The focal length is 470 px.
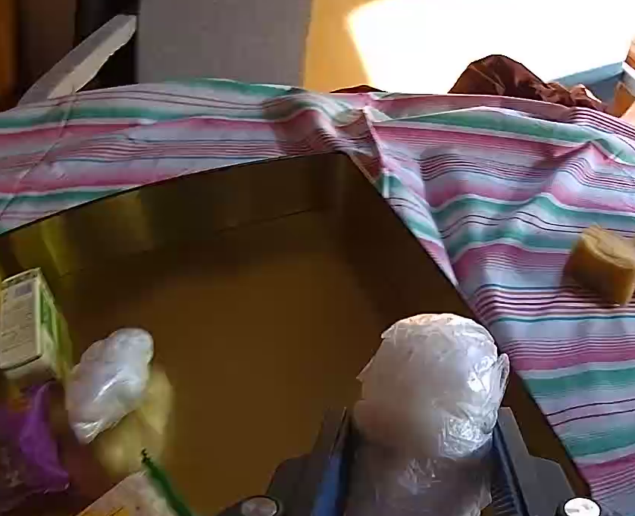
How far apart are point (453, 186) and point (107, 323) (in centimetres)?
30.3

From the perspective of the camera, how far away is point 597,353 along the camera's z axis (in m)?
0.27

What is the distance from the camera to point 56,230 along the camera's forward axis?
284mm

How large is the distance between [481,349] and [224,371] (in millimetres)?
178

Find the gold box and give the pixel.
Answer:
(267, 252)

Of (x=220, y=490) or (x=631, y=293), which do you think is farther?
(x=631, y=293)

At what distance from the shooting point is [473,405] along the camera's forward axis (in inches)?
4.18

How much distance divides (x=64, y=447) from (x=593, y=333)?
35.0 centimetres

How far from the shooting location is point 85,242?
29.9 cm

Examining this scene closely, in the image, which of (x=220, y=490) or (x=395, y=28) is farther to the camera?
(x=395, y=28)

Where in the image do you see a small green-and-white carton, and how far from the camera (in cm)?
(26, 328), 23.6 cm

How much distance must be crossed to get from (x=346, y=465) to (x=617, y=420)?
22.5cm

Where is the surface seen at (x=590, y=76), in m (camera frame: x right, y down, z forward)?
(0.626, -0.457, 0.915)

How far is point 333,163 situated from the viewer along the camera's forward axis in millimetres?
329

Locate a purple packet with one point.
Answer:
[21,449]

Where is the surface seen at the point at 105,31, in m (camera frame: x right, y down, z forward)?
(-0.445, -0.450, 0.787)

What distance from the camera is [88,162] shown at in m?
0.41

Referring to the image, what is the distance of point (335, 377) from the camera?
257 millimetres

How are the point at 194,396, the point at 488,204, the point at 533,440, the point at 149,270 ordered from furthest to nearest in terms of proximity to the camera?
the point at 488,204
the point at 149,270
the point at 194,396
the point at 533,440

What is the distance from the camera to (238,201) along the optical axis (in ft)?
1.08
